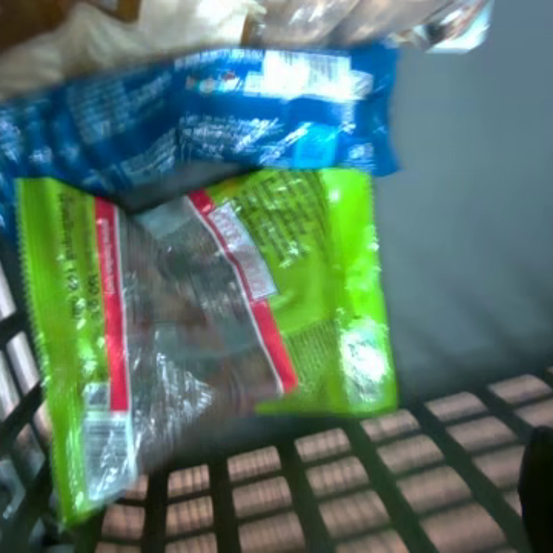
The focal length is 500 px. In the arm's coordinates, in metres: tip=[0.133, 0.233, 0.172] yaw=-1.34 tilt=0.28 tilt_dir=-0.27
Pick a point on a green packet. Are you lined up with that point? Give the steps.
Green packet: at (217, 332)
Spot straight below the gripper: (207, 295)
Error right in the image ≈ 0.005 m
Error up in the image ≈ -0.015 m
Image right, in the arm's axes = (cos(yaw), sin(yaw)) = (cos(-1.34), sin(-1.34)) = (0.229, -0.973)
Image up, in the arm's axes = (-sin(yaw), cos(yaw)) = (0.973, 0.229)
Move = error right × image right + error up × image up = 0.005 × (0.229, -0.973) + (-0.015) × (0.973, 0.229) = (-0.013, -0.008) m
Goal = tip + move = (0.133, 0.233) + (-0.013, -0.008) = (0.120, 0.225) m
Distance to move = √((-0.013)² + (-0.008)²) = 0.015 m
Lined up (within 0.02 m)? 0.015 < 0.02, so yes
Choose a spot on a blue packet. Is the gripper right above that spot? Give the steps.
Blue packet: at (203, 131)
Spot straight below the gripper: (207, 295)
Error right in the image ≈ 0.000 m
Error up in the image ≈ 0.070 m
Image right, in the arm's axes = (cos(yaw), sin(yaw)) = (cos(-1.34), sin(-1.34)) = (0.229, -0.973)
Image up, in the arm's axes = (-sin(yaw), cos(yaw)) = (0.973, 0.229)
Move = error right × image right + error up × image up = 0.000 × (0.229, -0.973) + 0.070 × (0.973, 0.229) = (0.068, 0.016) m
Goal = tip + move = (0.133, 0.233) + (0.068, 0.016) = (0.201, 0.249) m
Distance to move = √(0.068² + 0.016²) = 0.070 m
Lined up (within 0.02 m)? 0.070 ≥ 0.02, so no
